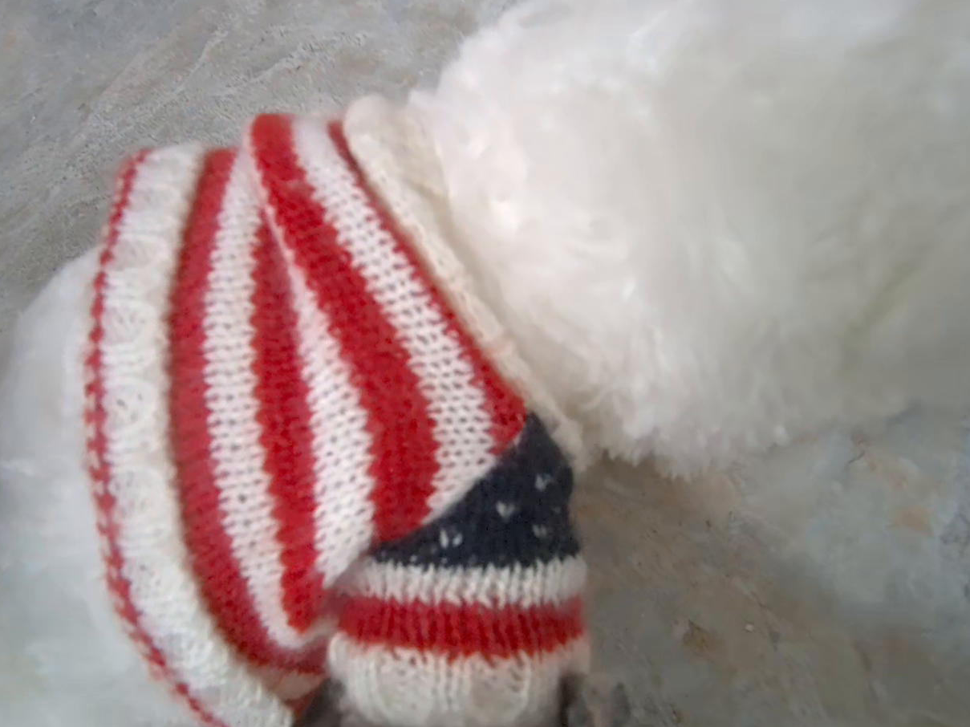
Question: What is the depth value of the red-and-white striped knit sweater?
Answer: 80mm

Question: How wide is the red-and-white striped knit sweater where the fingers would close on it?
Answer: 68mm

